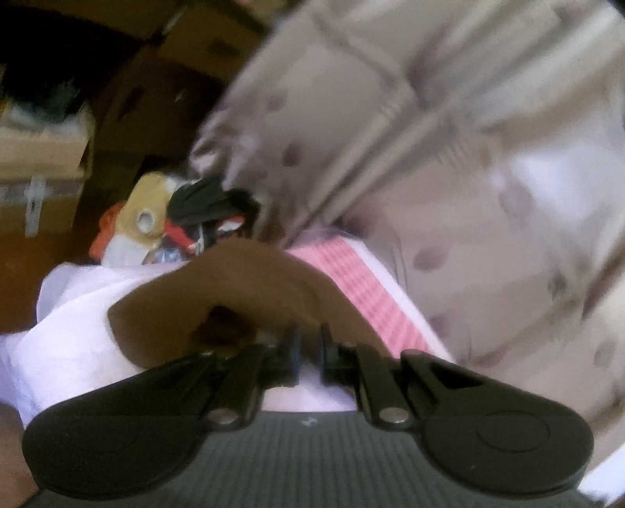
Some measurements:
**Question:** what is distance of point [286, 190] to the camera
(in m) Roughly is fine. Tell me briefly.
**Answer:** The estimated depth of point [286, 190] from the camera is 0.71 m.

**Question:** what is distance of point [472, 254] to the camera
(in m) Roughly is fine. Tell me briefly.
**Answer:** The estimated depth of point [472, 254] from the camera is 0.55 m.

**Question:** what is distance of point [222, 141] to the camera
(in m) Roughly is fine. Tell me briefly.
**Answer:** The estimated depth of point [222, 141] from the camera is 0.71 m.

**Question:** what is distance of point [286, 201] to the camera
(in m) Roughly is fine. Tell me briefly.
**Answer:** The estimated depth of point [286, 201] from the camera is 0.69 m.

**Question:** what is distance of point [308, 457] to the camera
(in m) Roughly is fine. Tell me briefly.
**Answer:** The estimated depth of point [308, 457] from the camera is 0.05 m.

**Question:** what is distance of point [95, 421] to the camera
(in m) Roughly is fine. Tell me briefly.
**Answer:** The estimated depth of point [95, 421] from the camera is 0.05 m.

